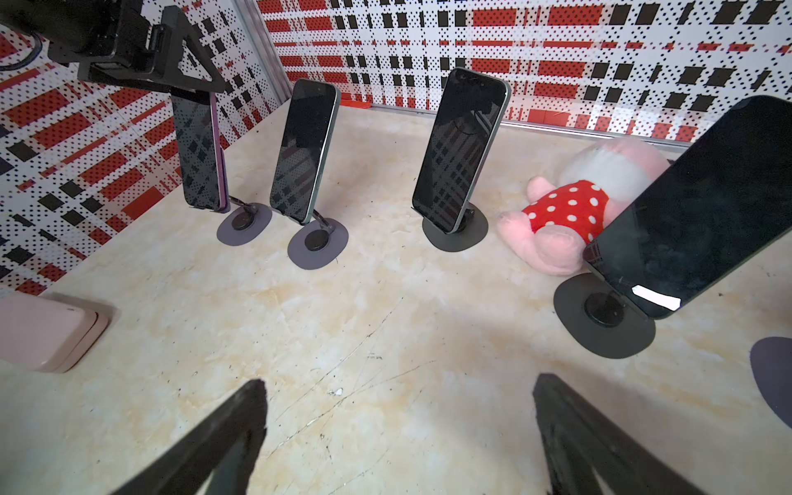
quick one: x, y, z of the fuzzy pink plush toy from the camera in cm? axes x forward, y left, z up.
[25.2, -13.5, 0.7]

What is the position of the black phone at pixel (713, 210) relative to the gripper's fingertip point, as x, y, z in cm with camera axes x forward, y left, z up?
[9.6, -21.7, 7.0]

